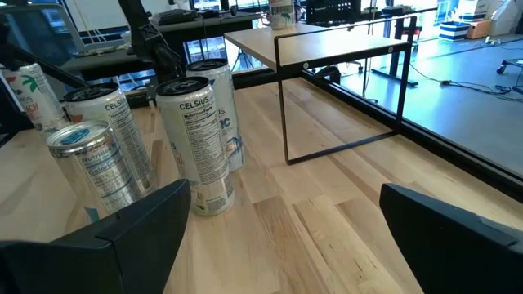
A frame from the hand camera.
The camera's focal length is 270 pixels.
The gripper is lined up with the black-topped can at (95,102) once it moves 182 millimeters left and 5 millimeters up.
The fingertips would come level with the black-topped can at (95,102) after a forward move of 165 millimeters.
